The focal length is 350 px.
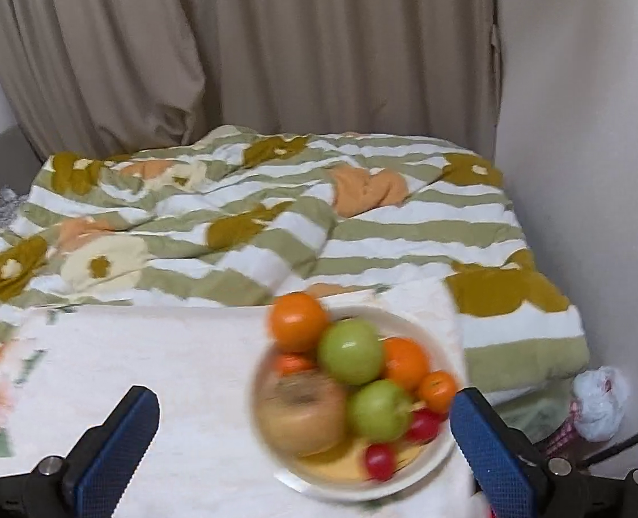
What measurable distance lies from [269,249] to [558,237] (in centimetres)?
77.9

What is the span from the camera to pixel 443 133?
135.5cm

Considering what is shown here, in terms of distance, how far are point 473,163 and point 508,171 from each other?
0.21m

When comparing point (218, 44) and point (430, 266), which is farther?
point (218, 44)

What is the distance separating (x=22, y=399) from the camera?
31.7 cm

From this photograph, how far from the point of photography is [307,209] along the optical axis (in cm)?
80.6

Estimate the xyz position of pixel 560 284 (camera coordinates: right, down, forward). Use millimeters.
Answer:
(671, 52, 792)

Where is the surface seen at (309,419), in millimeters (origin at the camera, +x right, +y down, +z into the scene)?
(-6, 119, 238)

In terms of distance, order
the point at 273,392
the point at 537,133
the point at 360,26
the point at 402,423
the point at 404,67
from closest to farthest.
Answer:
the point at 402,423
the point at 273,392
the point at 537,133
the point at 360,26
the point at 404,67

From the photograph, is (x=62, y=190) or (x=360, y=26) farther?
(x=360, y=26)

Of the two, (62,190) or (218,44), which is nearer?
(62,190)

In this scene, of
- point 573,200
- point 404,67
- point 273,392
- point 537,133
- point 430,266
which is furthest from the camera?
point 404,67

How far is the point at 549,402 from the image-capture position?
49.4cm

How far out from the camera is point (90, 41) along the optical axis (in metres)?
0.98

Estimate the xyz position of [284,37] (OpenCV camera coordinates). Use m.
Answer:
(-0.120, -0.857, 1.132)

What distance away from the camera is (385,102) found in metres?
1.29

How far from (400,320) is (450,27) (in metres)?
1.24

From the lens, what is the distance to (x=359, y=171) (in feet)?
3.12

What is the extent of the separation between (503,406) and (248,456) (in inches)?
17.16

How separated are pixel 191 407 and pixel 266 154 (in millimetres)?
989

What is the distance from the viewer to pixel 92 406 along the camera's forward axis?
317 mm

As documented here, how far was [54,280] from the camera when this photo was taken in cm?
75.2

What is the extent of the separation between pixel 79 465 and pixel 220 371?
307 mm
